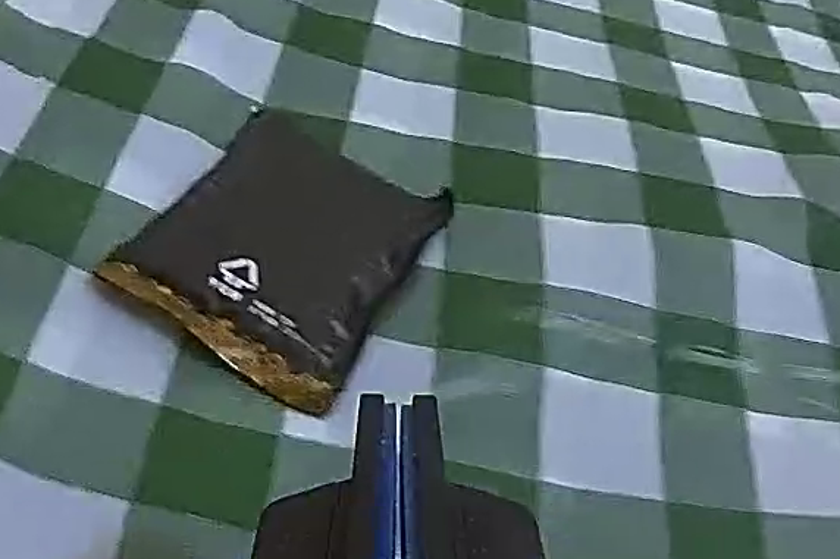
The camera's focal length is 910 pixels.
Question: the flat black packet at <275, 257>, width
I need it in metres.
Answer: That'd be about 0.059 metres.

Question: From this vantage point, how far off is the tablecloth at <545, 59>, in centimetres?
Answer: 32.9 centimetres.

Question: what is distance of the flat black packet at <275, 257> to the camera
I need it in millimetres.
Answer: It's about 221 millimetres away.

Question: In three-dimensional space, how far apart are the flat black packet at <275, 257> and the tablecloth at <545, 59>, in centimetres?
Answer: About 15.1 centimetres apart.

